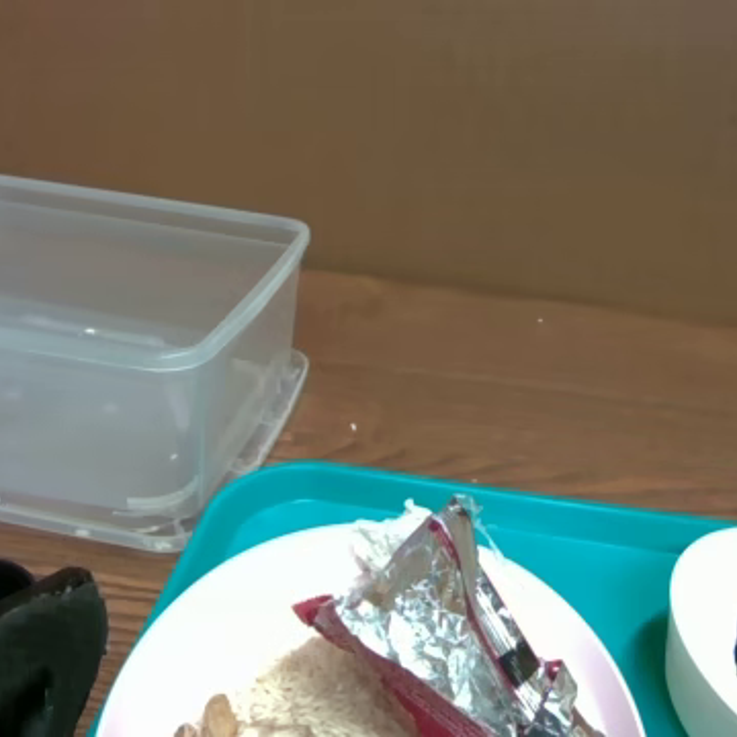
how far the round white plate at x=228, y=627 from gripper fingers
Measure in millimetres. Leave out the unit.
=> 202
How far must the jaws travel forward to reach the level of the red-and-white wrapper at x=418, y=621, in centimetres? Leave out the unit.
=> 9.2
